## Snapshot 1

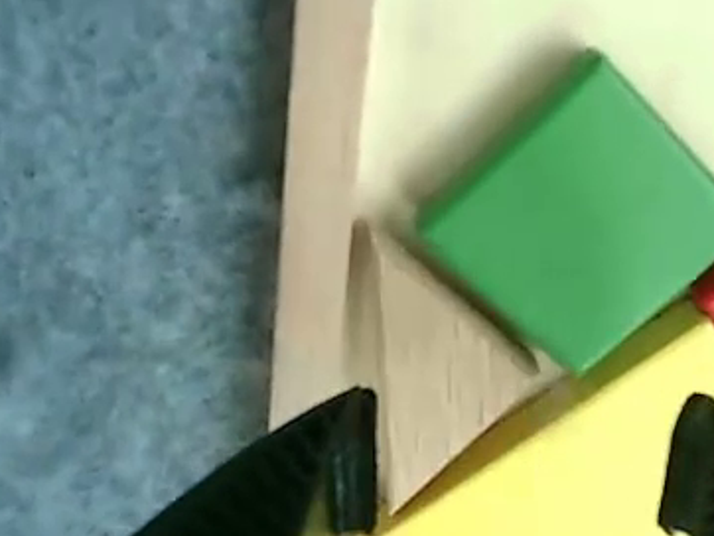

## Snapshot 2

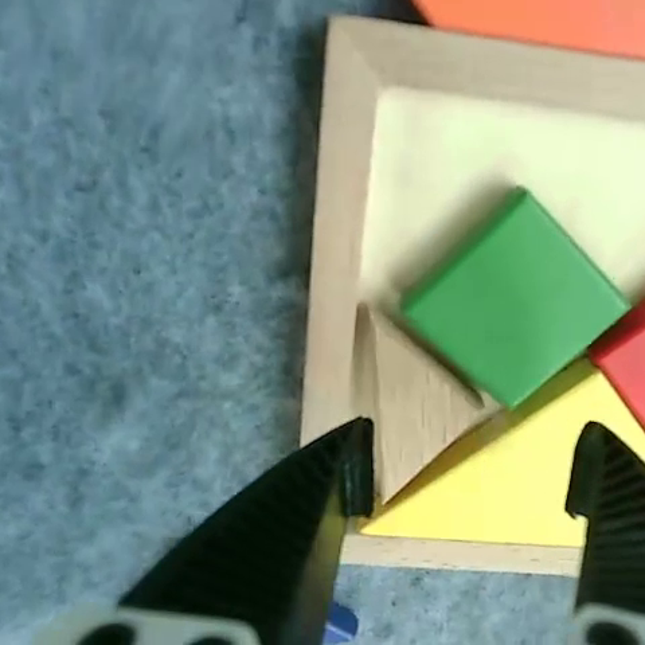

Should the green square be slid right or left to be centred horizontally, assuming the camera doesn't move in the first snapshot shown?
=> left
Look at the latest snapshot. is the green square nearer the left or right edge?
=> right
